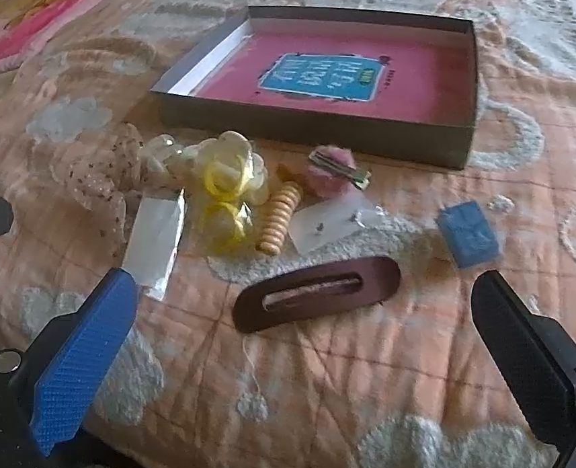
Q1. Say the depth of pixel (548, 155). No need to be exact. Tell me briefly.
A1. Measured from the camera, pixel (548, 155) is 299 mm away.

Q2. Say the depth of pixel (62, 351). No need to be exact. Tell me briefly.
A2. Measured from the camera, pixel (62, 351) is 79 mm away.

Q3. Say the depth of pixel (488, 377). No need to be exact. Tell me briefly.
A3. Measured from the camera, pixel (488, 377) is 217 mm away.

